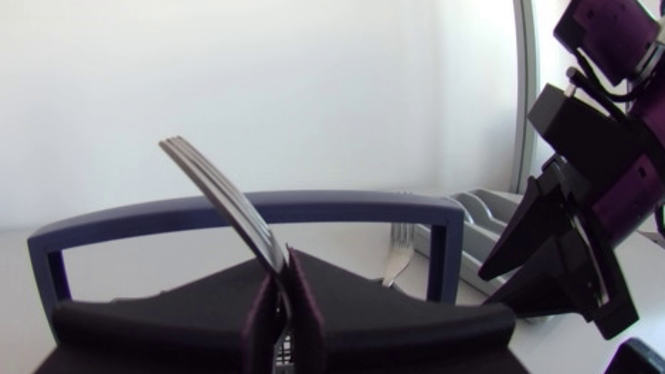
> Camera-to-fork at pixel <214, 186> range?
Around 7.8 cm
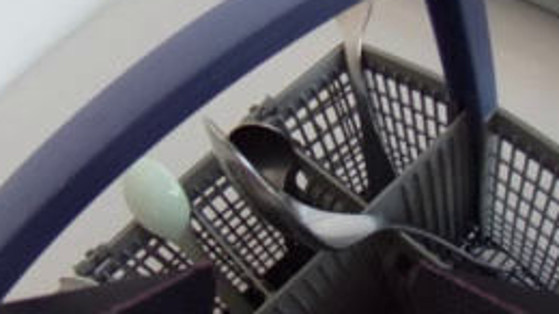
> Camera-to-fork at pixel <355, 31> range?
Around 22.1 cm
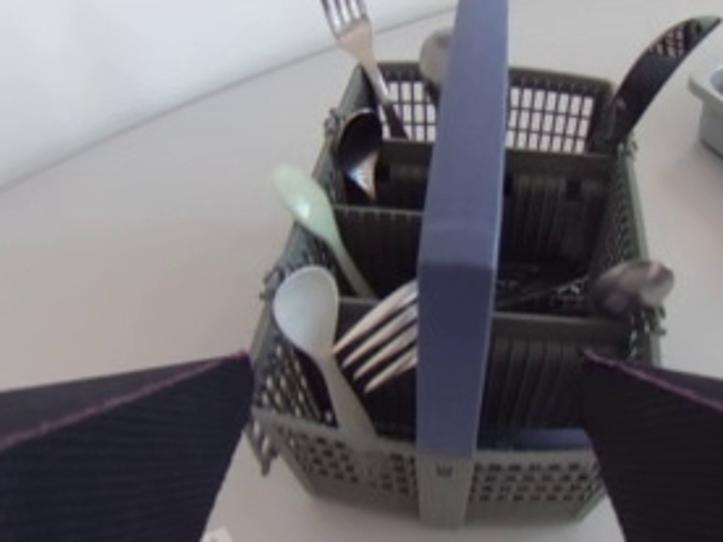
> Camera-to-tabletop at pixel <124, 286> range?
Around 39.3 cm
